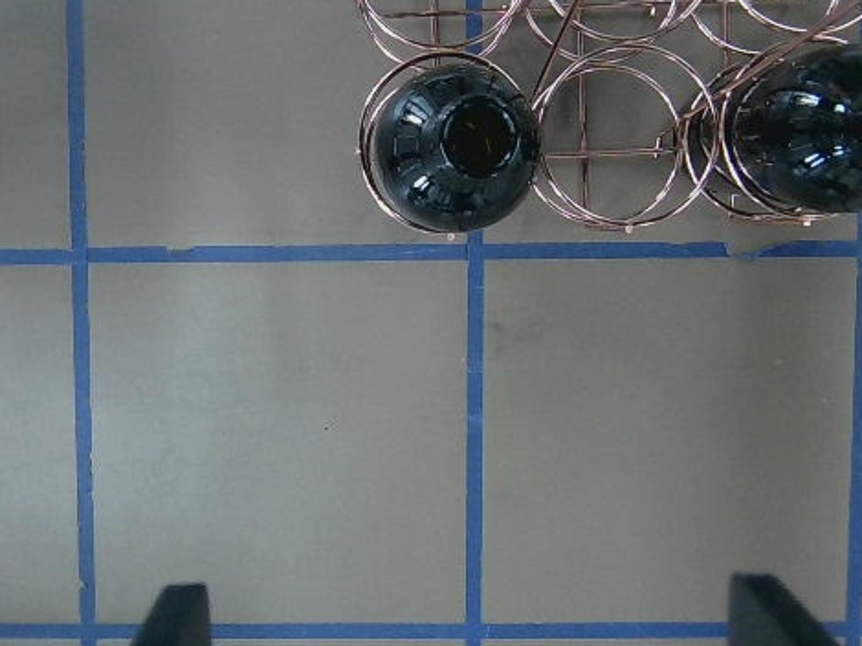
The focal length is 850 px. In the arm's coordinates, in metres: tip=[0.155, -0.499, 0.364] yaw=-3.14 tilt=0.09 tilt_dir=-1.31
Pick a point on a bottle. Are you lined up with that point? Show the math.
Bottle: pixel (829, 133)
Where the gripper would land: (436, 376)
Gap right in the image ≈ 0.157 m
Gap up in the image ≈ 0.117 m
Image right, in the arm's axes = (cos(yaw), sin(yaw)) = (cos(-3.14), sin(-3.14)) = (-1.000, -0.002)
Image up, in the arm's axes = (-sin(yaw), cos(yaw)) = (0.002, -1.000)
Move = gap right · image right + gap up · image up = 0.157 · (-1.000, -0.002) + 0.117 · (0.002, -1.000) = (-0.157, -0.117) m
Goal = tip + move = (0.155, -0.499) + (-0.157, -0.117) = (-0.002, -0.616) m
Length of the move = √((-0.157)² + (-0.117)²) = 0.196 m
Lined up (within 0.02 m)? 0.196 ≥ 0.02, so no
